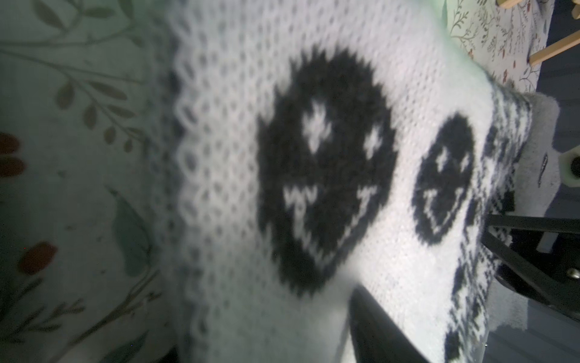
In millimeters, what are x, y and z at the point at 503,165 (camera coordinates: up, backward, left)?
(11, -151, -159)

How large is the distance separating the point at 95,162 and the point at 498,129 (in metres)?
0.201

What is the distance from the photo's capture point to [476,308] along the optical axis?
17.2cm

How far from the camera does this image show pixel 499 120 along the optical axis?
124 millimetres

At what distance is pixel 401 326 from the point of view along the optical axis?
0.348 feet

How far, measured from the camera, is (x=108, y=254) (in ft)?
0.229

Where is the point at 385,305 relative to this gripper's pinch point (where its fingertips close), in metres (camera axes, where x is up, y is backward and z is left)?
(-0.005, -0.001, -0.045)

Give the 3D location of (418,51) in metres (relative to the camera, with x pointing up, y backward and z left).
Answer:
(0.042, -0.070, -0.044)

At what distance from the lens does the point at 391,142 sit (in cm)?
7.5

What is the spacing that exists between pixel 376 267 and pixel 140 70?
0.114 m

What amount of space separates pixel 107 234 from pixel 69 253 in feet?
0.034

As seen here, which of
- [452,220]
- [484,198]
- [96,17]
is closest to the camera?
[96,17]

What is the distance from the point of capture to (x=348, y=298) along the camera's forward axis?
0.269 feet

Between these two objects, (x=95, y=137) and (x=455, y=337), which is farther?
(x=455, y=337)

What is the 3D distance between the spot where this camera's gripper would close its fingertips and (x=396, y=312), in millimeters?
55

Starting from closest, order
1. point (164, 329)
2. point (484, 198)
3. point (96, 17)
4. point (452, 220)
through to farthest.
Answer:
point (96, 17), point (164, 329), point (452, 220), point (484, 198)

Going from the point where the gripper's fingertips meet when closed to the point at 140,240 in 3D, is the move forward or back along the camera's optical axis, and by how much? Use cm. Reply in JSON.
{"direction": "back", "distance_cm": 2.1}

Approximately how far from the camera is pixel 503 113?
12.7 centimetres

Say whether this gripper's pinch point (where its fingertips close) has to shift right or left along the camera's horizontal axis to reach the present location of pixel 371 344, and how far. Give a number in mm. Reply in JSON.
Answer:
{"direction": "right", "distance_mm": 28}

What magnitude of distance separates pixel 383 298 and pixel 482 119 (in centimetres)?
10.2

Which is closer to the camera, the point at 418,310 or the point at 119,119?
the point at 119,119

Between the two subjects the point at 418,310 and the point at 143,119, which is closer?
the point at 143,119

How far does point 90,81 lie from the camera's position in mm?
61

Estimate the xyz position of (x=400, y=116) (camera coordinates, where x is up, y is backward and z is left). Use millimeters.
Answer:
(22, -74, -40)

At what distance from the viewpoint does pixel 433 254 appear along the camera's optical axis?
11.0cm

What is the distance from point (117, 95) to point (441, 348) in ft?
0.720

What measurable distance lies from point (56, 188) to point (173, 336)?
68 mm
